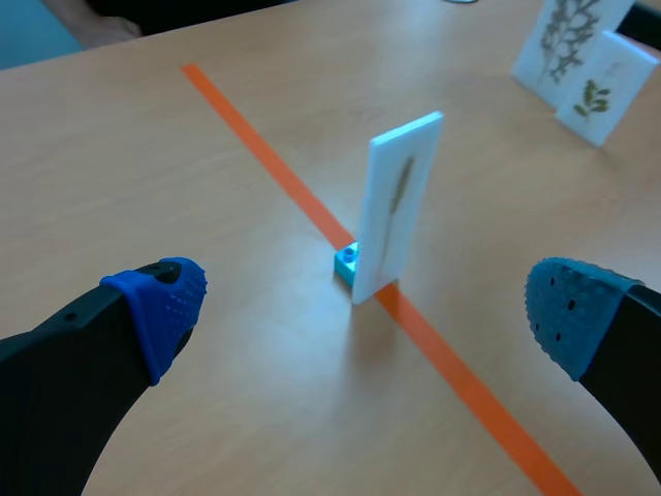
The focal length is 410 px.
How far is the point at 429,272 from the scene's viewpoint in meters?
0.330

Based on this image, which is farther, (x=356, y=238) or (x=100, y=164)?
(x=100, y=164)

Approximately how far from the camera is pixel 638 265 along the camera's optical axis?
0.344m

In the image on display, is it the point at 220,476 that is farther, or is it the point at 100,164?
the point at 100,164

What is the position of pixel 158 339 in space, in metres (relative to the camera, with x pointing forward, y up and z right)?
(0.092, -0.019, -0.040)

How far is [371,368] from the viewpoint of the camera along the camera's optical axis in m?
0.282

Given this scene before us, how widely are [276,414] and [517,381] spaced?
167 millimetres

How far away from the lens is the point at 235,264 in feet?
1.072

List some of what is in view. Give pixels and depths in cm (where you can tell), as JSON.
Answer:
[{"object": "small blue brick", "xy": [348, 261]}, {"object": "card", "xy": [398, 207], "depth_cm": 24.8}]

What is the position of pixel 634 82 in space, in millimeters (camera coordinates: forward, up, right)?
(382, 165, 285)

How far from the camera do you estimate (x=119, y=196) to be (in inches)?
14.24

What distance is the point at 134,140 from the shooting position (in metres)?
0.405

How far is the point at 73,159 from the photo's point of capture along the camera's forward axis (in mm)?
385

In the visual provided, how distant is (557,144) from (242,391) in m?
0.400

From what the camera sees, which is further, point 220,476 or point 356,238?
point 356,238

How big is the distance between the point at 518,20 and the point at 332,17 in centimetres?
27.4

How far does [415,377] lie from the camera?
280 millimetres

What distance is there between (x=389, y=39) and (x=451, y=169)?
250 mm
